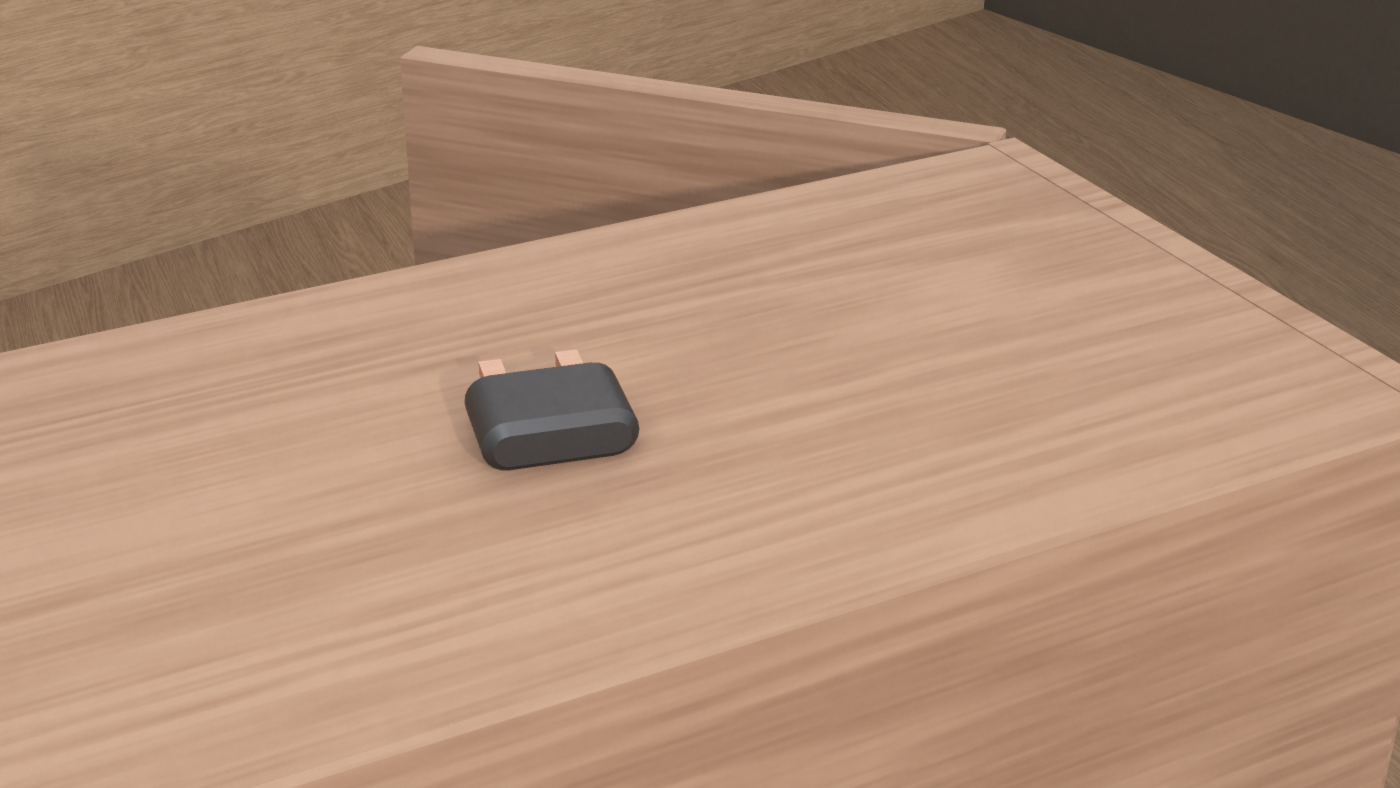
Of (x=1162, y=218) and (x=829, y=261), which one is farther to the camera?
(x=1162, y=218)

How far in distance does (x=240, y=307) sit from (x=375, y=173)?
130.63 inches

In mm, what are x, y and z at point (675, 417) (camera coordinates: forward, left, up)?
(550, 7, -7)

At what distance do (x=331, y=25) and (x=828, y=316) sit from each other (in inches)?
126.67

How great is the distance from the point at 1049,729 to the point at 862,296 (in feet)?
0.506

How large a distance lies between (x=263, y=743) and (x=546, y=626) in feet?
0.237

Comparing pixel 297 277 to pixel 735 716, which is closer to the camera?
pixel 735 716

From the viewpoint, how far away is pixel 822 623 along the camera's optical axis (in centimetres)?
46.9

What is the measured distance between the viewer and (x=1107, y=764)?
547 mm

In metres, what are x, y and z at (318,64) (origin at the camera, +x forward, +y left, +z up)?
(3.684, 0.709, 0.613)

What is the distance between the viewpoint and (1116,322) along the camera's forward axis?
601mm

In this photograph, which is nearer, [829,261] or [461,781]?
[461,781]

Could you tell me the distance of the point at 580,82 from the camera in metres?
0.776

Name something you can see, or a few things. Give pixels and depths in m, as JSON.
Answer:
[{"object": "plug", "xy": [549, 413], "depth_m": 0.522}]

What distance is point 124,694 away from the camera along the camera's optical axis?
443mm

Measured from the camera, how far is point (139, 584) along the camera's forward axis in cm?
48.0

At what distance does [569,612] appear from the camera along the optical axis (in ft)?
1.545

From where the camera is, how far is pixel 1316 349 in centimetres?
58.7
